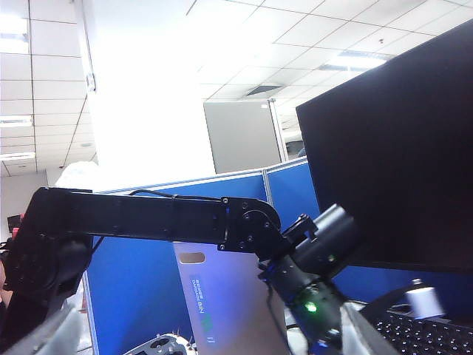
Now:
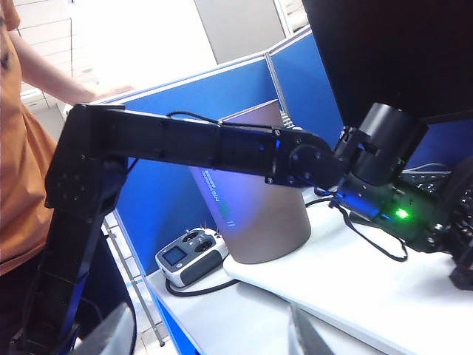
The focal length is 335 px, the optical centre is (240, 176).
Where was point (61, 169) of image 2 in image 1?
moved
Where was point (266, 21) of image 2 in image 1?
[265, 137]
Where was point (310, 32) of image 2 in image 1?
[306, 161]
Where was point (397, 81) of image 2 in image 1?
[380, 225]
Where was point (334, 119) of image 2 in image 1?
hidden
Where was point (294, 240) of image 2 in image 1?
out of view
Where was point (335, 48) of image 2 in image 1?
[328, 185]
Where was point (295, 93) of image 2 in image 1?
[285, 210]
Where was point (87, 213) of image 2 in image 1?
moved
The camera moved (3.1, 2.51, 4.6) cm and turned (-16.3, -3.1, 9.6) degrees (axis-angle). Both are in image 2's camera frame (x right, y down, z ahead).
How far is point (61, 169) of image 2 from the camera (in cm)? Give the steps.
Match in image 1: it moved, so can't triangulate
Estimated depth: about 36.9 cm
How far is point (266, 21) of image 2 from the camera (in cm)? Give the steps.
Match in image 1: (265, 137)
Lens distortion: small
With the camera's turn undone = (265, 137) rotated by (16.3, 3.1, -9.6) degrees = (270, 28)
Disparity in y = 28 - 21 = 7 px, too small to triangulate
Estimated depth: about 223.7 cm
